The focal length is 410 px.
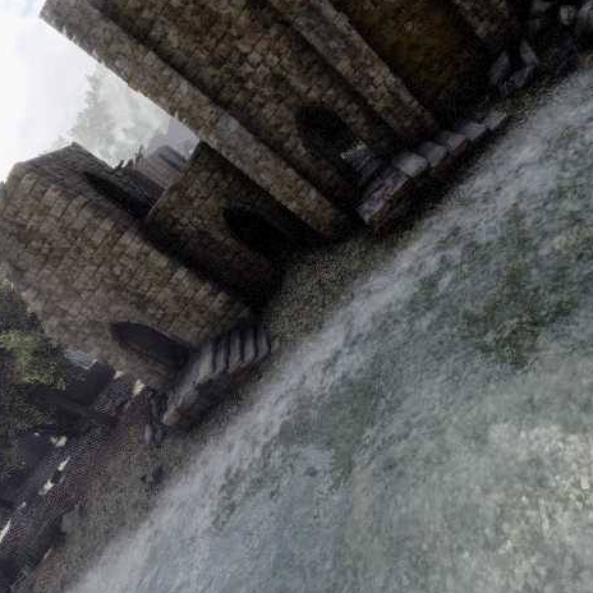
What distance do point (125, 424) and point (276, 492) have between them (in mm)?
12866

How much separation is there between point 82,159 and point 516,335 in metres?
19.3

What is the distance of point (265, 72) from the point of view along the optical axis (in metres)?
14.4

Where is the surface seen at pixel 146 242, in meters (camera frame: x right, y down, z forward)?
(-6.13, -2.26, 16.96)

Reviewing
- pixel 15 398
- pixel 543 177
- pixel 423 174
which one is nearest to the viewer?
pixel 543 177

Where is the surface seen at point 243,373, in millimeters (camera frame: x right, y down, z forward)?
(-2193, 3213, 17394)

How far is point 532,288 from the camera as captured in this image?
10.1m

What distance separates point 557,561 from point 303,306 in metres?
11.8

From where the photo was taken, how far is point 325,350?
15.0 m

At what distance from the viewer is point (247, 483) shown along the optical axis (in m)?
14.4

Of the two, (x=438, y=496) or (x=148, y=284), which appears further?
(x=148, y=284)

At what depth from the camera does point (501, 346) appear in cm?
989

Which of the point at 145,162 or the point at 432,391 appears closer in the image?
the point at 432,391

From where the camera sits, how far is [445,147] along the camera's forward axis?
47.9 feet

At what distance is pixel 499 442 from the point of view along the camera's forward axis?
8699mm

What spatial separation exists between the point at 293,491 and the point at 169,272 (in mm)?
9877

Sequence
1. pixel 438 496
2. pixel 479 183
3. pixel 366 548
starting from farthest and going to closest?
pixel 479 183
pixel 366 548
pixel 438 496

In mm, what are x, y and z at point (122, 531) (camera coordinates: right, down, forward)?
(-7482, 10075, 18354)

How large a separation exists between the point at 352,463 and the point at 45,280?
13909mm

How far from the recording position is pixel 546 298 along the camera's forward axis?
31.6ft

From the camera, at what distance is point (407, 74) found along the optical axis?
1481cm

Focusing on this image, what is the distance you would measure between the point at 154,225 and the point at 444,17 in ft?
45.0
